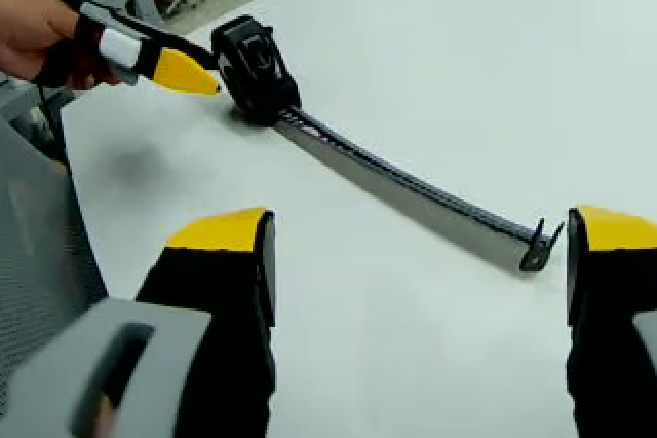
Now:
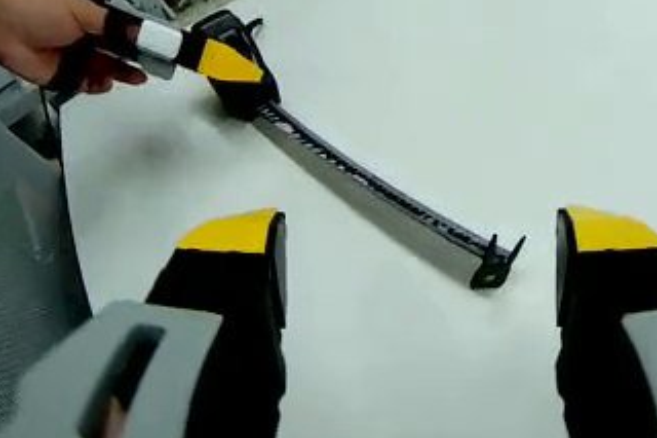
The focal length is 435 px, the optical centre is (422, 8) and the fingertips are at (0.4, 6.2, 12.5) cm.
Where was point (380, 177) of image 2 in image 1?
[412, 177]
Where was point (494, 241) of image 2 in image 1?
[540, 226]
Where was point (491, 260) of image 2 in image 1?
[537, 244]
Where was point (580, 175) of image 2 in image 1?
[594, 175]
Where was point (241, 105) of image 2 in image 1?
[261, 109]
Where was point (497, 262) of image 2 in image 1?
[542, 246]
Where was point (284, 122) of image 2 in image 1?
[308, 126]
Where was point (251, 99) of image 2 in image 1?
[272, 103]
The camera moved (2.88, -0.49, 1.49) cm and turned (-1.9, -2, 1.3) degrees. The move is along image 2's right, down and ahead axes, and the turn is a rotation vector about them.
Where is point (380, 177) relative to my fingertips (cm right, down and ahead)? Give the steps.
In image 1: (412, 177)
Lens distortion: small
Corrected for the turn = (412, 177) rotated by (1.9, 2, -1.3) degrees = (431, 161)
Parallax in x = 431 − 380 = 51 px
Pixels from centre = 431 − 422 = 9 px
Depth = (focal length × move right − pixels from centre × move ahead) / parallax = (435 × 2.88 − 9 × 1.49) / 51 = (1252.8 − 13.41) / 51 = 1239.39 / 51 = 24.3 cm
Right of the camera ≈ -2.5 cm
Down from the camera ≈ 10.0 cm
Offset = (right, down, depth) − fingertips = (-2.5, 10.0, 24.3) − (0.4, 6.2, 12.5) = (-2.9, 3.8, 11.8) cm
Would the fingertips close on that exact spot? no
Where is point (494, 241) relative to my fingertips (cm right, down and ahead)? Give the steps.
In image 1: (540, 226)
Lens distortion: too large to triangulate
Depth by eye ≈ 14.7 cm
Right of the camera ≈ 2.7 cm
Down from the camera ≈ 8.8 cm
Offset = (right, down, depth) − fingertips = (2.7, 8.8, 14.7) − (0.4, 6.2, 12.5) = (2.3, 2.6, 2.2) cm
Would the fingertips close on that exact spot? no
